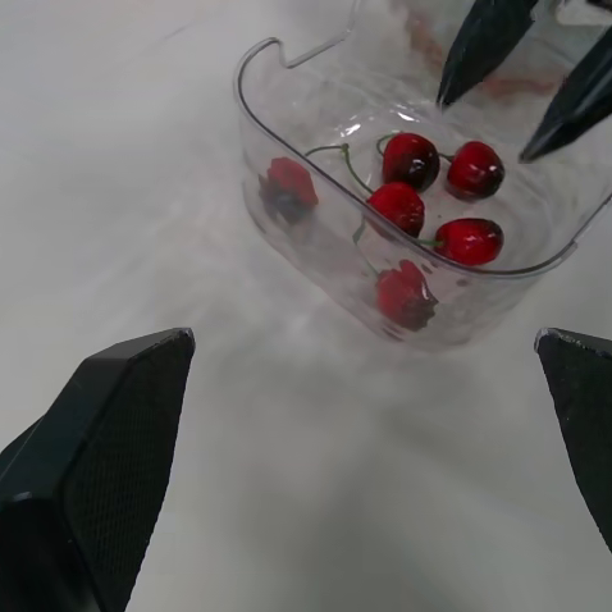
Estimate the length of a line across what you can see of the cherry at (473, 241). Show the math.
Actual size ~ 3.3 cm
Endpoints: (436, 239), (502, 244)
Size in pixels = sqrt((502 - 436)**2 + (244 - 239)**2) = 66 px
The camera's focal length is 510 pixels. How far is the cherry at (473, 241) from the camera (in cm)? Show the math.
Depth = focal length * actual size / size in pixels = 510 * 3.3 / 66 = 25.5 cm
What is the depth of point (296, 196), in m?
0.239
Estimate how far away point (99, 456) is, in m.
0.062
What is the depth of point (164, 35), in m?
0.344
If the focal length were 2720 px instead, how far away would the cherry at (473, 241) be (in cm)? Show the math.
Depth = focal length * actual size / size in pixels = 2720 * 3.3 / 66 = 136.0 cm
